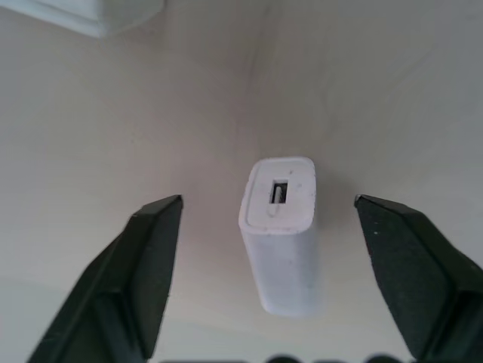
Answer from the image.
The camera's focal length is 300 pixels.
The white charger at column 281, row 231 — how wide is it in reality? Use inches.
Answer:
About 0.9 inches, judging by the image.
Roughly how long would you say the white charger at column 281, row 231 is? Use inches.
Answer:
2.4 inches or so.
